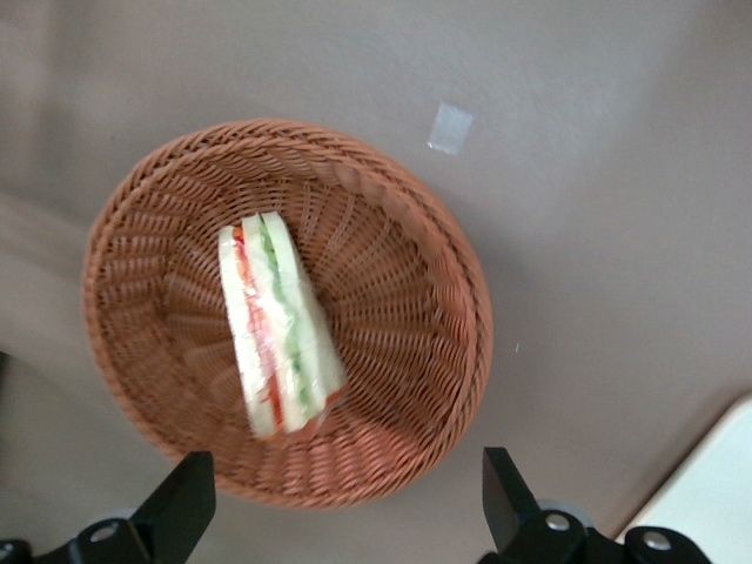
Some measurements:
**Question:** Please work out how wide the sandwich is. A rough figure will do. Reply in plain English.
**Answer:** About 60 millimeters, judging by the image.

